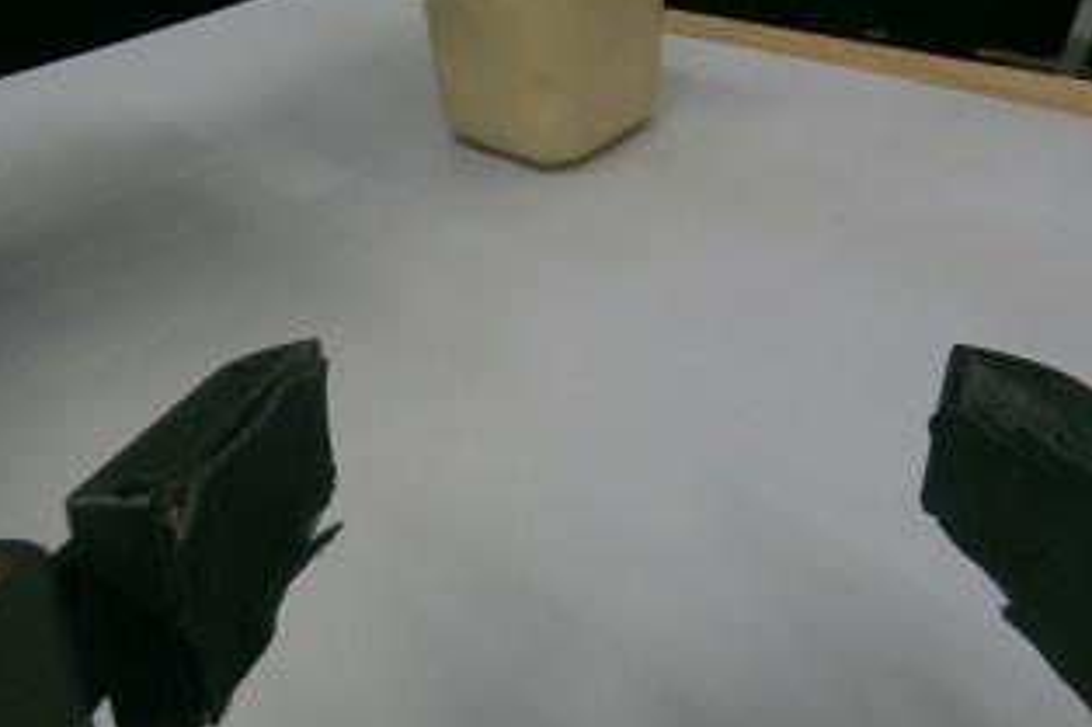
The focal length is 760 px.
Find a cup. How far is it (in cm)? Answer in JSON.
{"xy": [544, 33], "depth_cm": 28.6}
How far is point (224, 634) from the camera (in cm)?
7.0
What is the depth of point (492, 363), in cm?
23.8
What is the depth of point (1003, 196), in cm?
28.9
